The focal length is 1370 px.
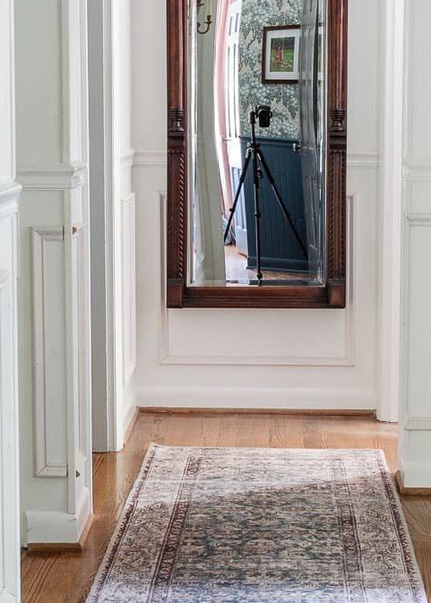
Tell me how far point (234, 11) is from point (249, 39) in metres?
0.12

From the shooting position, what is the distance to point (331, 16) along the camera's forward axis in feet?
17.2

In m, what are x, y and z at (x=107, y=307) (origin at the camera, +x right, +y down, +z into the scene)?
(-0.36, 0.02, 4.65)

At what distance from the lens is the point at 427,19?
4.19 metres

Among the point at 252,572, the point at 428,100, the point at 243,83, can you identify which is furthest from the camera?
the point at 243,83

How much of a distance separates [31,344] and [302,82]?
6.53 feet

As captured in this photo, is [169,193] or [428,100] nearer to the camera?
[428,100]

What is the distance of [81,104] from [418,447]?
152 cm

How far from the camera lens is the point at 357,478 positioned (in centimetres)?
445

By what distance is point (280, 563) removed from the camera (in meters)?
3.60

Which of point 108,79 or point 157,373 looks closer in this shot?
point 108,79

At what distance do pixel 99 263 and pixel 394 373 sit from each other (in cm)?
130

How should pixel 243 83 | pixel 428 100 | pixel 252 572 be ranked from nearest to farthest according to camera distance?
pixel 252 572
pixel 428 100
pixel 243 83

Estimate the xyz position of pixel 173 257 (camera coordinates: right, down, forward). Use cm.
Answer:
(-16, -17, 540)

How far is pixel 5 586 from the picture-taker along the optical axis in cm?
279

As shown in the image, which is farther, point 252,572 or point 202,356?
point 202,356

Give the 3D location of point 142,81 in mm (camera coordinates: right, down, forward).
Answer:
(-284, -865, 5382)

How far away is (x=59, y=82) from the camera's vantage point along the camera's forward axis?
364 cm

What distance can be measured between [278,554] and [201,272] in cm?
192

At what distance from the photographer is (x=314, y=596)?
11.0 feet

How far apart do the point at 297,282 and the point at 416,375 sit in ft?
3.85

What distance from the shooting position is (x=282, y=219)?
5.37 meters

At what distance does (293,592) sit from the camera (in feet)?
11.1
